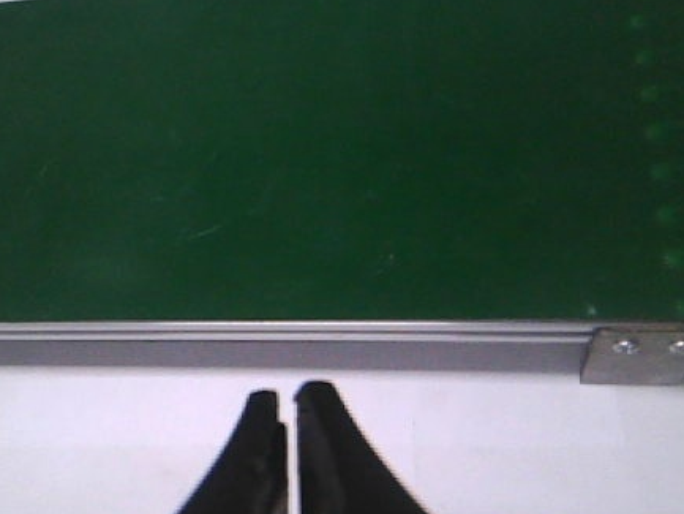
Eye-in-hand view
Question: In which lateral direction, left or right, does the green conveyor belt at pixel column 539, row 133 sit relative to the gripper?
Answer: right

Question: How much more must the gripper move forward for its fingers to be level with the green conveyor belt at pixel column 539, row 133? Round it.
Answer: 16 centimeters

